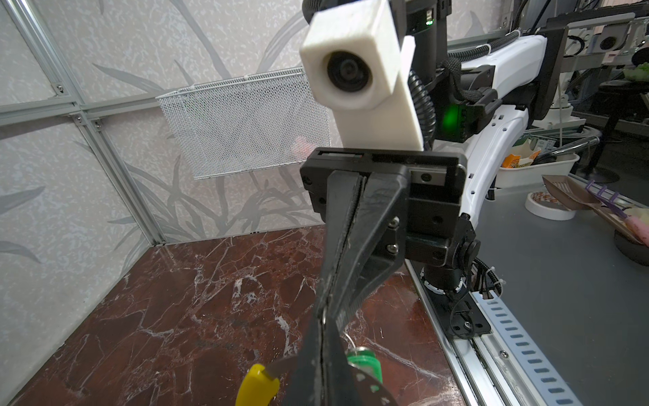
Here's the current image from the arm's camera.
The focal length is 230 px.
Q: how far away is the surface at x=183, y=230 from the surface at x=196, y=146
Roughly is fine.
A: 322 mm.
Q: I need the actual distance from the surface at x=294, y=185 to the surface at x=269, y=252, not the on-screen one. Roughly is fine.
A: 204 mm.
Q: What's the straight distance from the surface at x=531, y=110 over to the surface at x=118, y=34? Roughly is fine.
A: 828 mm.
Q: Of the surface at x=196, y=146 and the surface at x=531, y=110, which one is farther from the camera?
A: The surface at x=196, y=146.
Q: Tell me the distance from the viewpoint to the surface at x=269, y=252. Roughly is fine.
A: 592 mm.
Q: Compare the surface at x=350, y=226 with the surface at x=118, y=34: which one is closer to the camera?
A: The surface at x=350, y=226.
Q: Estimate the camera's range to the surface at x=183, y=230. Roughly is fine.
A: 749 mm.
